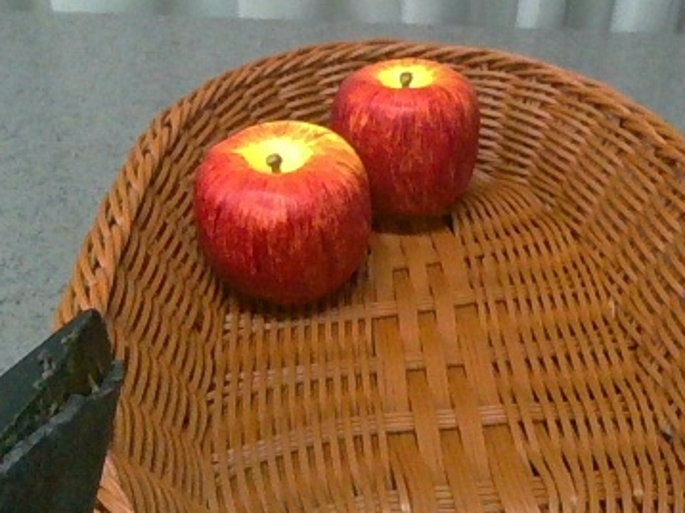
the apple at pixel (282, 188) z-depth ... 0.280 metres
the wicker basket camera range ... 0.260 metres
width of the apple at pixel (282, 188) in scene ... 0.067 metres
